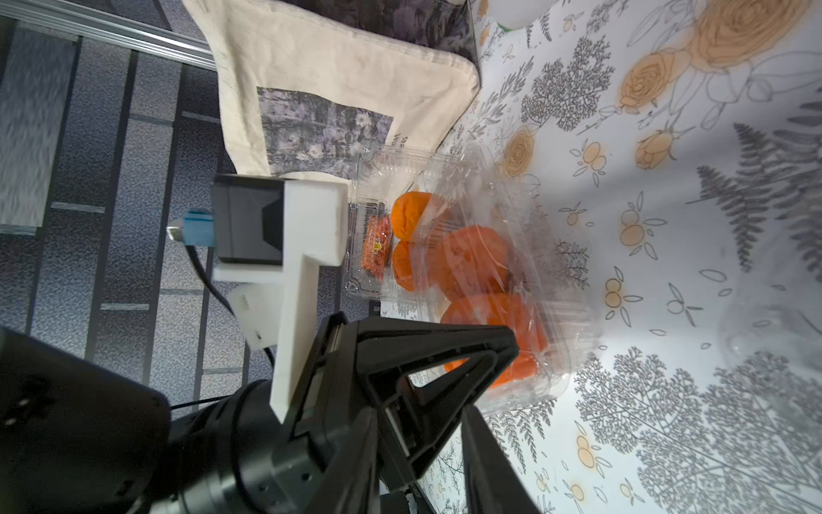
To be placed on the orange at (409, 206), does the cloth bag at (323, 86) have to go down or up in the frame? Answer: down
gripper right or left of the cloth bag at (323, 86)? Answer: right
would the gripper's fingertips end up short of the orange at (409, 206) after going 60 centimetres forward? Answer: no
